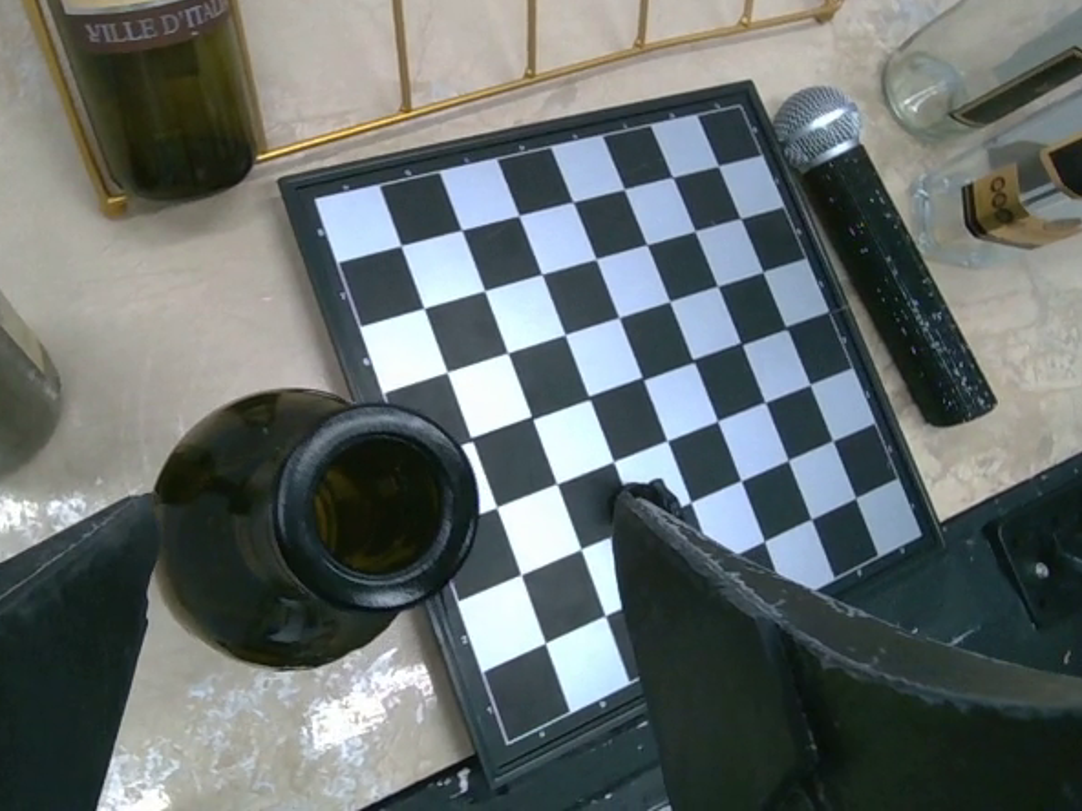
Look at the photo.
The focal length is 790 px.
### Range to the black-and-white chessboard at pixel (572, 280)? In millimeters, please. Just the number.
435

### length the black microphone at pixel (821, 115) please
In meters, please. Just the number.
0.227

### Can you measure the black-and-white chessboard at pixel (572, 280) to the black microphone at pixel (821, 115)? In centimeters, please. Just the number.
19.8

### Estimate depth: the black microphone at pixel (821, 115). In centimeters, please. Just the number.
47.9

